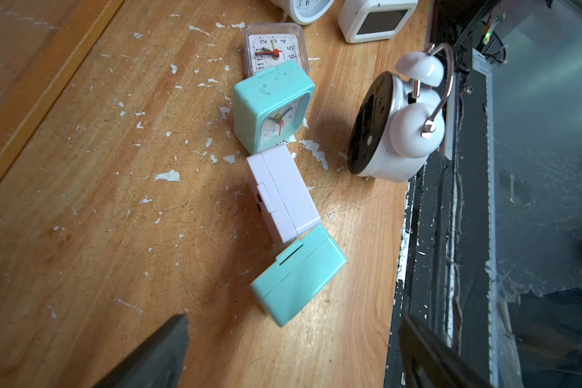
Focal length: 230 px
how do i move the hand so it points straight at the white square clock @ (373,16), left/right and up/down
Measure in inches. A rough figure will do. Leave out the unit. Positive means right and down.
[+4, -5]
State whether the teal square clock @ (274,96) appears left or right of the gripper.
left
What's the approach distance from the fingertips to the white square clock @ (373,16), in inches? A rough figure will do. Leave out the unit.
11
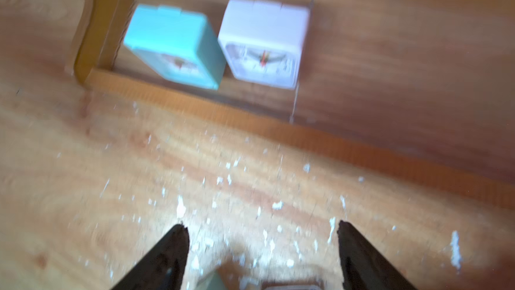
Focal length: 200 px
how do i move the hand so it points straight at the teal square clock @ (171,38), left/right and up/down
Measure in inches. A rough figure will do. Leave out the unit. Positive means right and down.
[-3, -3]
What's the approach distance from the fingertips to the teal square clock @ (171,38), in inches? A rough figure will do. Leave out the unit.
4
